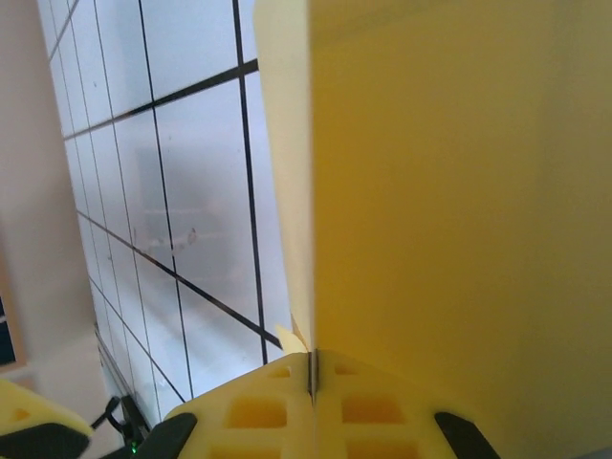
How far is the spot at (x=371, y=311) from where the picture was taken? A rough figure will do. It's 10 cm away.
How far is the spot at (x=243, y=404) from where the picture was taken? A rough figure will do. It's 7 cm away.
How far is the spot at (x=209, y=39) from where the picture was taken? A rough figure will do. It's 15 cm away.
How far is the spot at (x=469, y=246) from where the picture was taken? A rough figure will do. It's 8 cm away.
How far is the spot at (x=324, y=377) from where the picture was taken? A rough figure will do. It's 8 cm away.
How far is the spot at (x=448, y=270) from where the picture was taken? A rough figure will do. It's 8 cm away.
